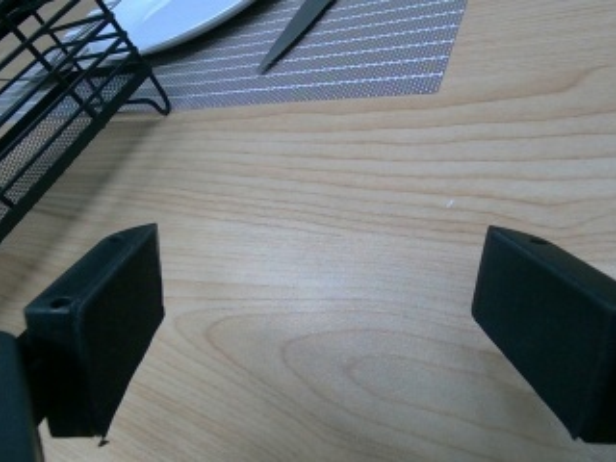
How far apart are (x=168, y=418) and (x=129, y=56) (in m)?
0.191

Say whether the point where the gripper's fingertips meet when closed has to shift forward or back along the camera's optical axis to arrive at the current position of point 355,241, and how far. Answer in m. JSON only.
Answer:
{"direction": "forward", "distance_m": 0.034}

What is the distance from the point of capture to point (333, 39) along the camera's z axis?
237 mm

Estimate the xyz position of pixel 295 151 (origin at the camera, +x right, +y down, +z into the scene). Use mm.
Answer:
(-6, -36, 188)

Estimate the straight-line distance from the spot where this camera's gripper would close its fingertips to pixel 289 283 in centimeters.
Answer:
3.5

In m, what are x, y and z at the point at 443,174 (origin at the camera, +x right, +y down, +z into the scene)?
(0.048, -0.020, 0.152)

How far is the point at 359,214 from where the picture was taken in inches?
6.04

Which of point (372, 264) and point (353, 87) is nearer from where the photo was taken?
point (372, 264)

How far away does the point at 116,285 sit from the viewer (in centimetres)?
7.4

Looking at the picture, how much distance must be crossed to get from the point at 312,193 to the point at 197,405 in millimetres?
88

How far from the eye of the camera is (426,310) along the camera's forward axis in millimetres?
124

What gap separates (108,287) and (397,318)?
8.3 centimetres

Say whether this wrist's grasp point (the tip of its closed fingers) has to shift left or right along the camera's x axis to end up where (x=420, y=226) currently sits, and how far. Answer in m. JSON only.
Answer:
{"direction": "right", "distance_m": 0.037}

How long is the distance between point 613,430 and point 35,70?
52.9 cm

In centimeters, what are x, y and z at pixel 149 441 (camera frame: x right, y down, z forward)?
(-4.9, 6.5, 12.5)

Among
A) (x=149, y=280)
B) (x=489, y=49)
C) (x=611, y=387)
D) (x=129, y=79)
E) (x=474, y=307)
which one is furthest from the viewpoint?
(x=129, y=79)

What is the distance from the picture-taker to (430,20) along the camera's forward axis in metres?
0.216

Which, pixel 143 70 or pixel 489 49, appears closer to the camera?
pixel 489 49

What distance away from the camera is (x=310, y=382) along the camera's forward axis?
4.78 inches

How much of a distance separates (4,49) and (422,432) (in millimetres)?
710

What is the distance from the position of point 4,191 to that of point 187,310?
0.104m

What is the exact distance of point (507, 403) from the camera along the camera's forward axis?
0.340ft

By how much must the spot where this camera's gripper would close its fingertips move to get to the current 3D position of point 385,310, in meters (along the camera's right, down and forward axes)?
(0.023, 0.018, 0.015)

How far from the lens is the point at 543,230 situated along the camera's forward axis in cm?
12.8

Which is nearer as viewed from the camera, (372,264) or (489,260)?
(489,260)

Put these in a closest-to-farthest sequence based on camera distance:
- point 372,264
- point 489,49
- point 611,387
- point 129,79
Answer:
point 611,387 → point 372,264 → point 489,49 → point 129,79

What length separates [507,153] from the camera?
149 mm
